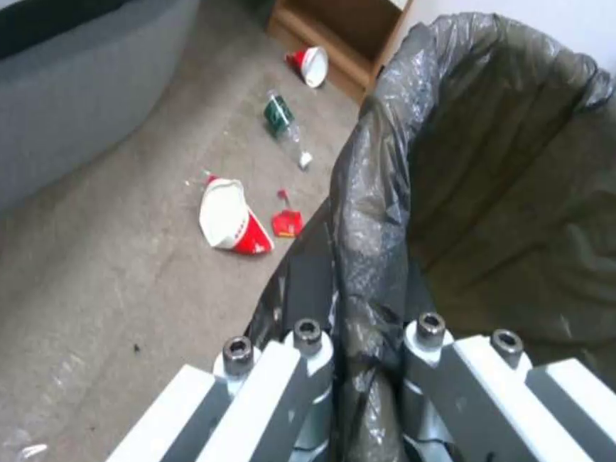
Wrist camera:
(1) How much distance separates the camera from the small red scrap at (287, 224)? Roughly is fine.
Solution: Roughly 0.72 meters.
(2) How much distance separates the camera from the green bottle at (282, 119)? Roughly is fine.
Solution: Roughly 0.83 meters.
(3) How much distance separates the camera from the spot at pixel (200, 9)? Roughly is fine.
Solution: Roughly 1.02 meters.
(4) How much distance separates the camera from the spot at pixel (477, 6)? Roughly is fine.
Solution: Roughly 1.26 meters.
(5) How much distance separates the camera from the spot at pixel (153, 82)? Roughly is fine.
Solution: Roughly 0.64 meters.
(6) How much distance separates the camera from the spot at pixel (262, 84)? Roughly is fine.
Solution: Roughly 0.97 meters.
